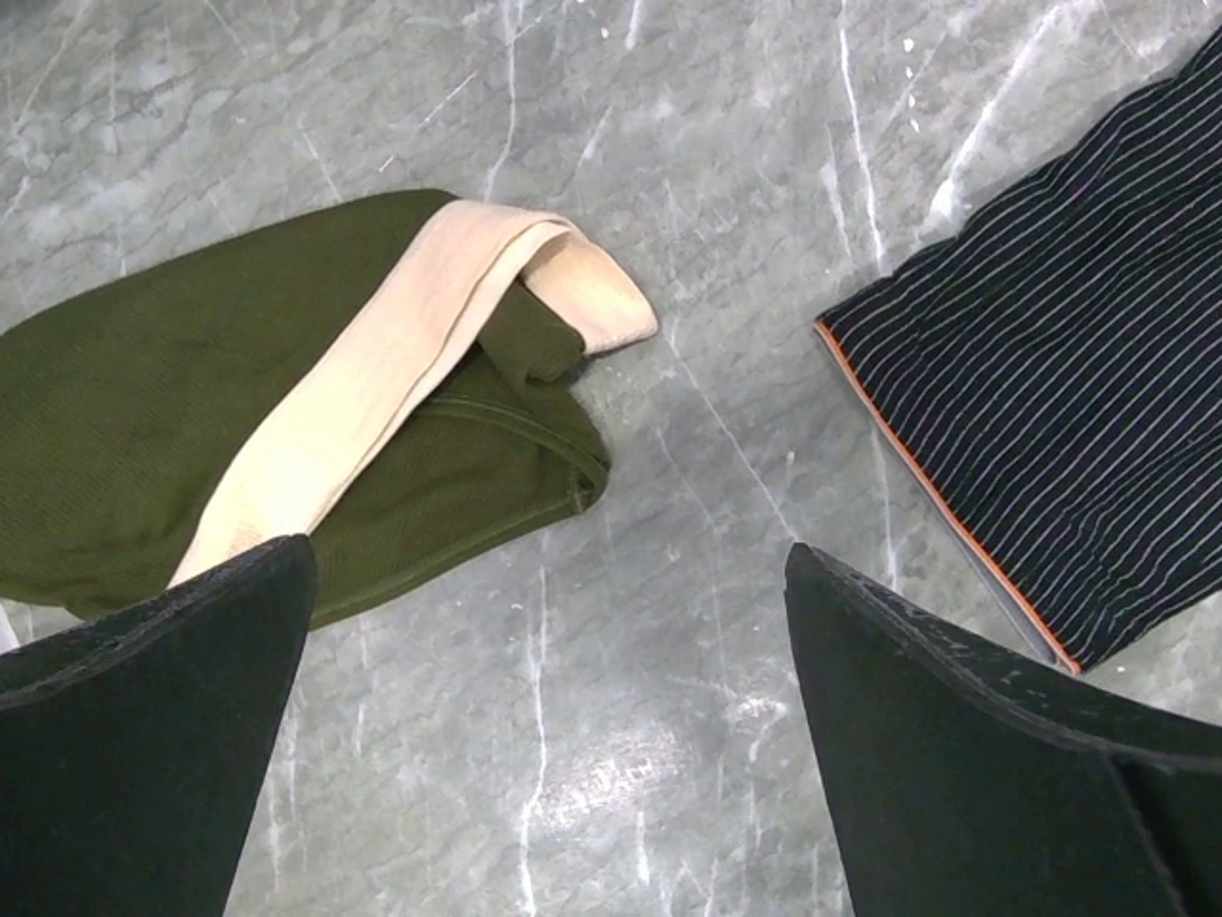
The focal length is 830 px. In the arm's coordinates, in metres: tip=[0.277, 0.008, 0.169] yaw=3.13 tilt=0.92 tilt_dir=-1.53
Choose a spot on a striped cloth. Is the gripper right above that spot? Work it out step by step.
Striped cloth: at (1119, 358)
Going straight down, the gripper lands at: (590, 524)
Error right in the picture ≈ 0.185 m
Error up in the picture ≈ 0.061 m
Picture right, in the arm's axes = (cos(yaw), sin(yaw)) = (cos(3.13), sin(3.13)) = (-1.000, 0.012)
Picture up, in the arm's axes = (-sin(yaw), cos(yaw)) = (-0.012, -1.000)
Move = error right × picture right + error up × picture up = 0.185 × (-1.000, 0.012) + 0.061 × (-0.012, -1.000) = (-0.186, -0.059) m
New position = tip + move = (0.277, 0.008) + (-0.186, -0.059) = (0.091, -0.051) m
Length of the move = √((-0.186)² + (-0.059)²) = 0.195 m
Lined up (within 0.02 m)? 0.195 ≥ 0.02, so no
